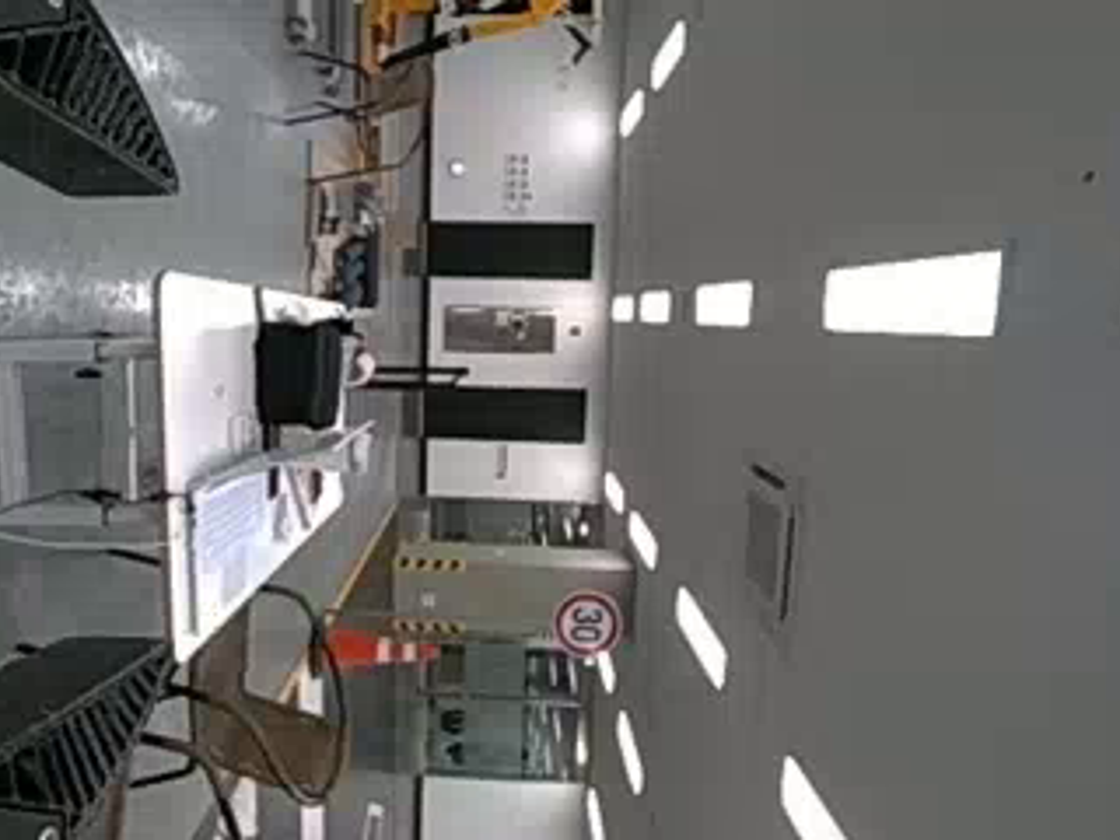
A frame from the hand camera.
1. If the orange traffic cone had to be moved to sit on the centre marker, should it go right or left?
Right.
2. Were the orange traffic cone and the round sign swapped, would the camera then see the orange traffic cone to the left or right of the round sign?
Right.
